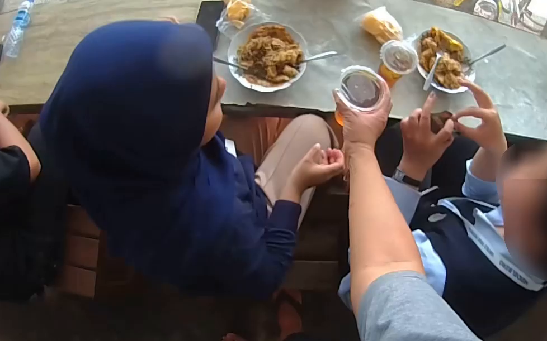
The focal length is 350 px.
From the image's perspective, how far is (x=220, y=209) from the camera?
0.51 meters

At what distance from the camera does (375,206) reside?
1.620ft

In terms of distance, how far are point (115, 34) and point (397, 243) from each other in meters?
0.43

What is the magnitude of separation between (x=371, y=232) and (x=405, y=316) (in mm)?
189

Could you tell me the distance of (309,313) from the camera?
132.6cm

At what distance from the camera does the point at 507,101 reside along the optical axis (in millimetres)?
857

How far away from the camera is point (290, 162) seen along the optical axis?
79.8cm

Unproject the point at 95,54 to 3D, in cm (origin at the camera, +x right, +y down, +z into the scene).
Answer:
(-18.9, -12.3, 31.5)

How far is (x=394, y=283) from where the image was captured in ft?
1.17

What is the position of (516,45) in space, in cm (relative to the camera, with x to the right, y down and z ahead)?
(81.6, -43.0, 89.6)

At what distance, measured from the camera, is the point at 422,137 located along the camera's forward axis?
1.962 ft

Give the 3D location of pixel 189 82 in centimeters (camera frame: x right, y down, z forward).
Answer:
(-8.6, -9.0, 33.7)

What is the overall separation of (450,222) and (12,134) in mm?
1087

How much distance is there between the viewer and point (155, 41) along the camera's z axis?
0.32 m

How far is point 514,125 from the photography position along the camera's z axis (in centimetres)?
83.8

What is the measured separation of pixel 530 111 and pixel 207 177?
3.196ft
